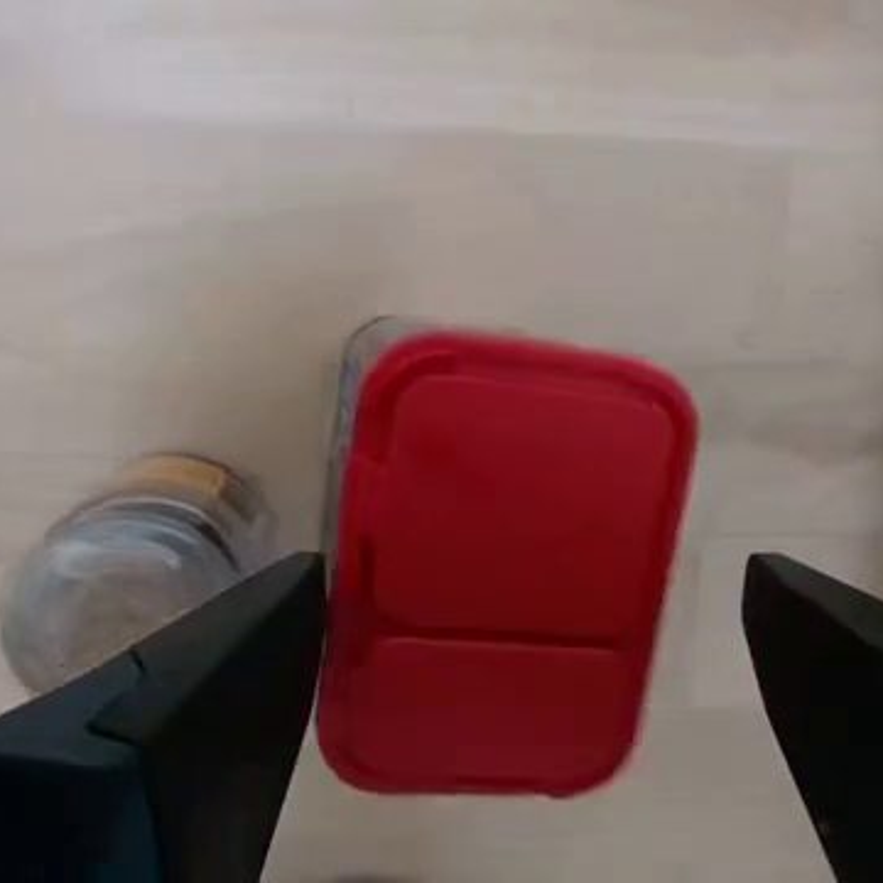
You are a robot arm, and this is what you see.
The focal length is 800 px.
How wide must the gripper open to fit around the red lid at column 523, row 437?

1.8 inches.

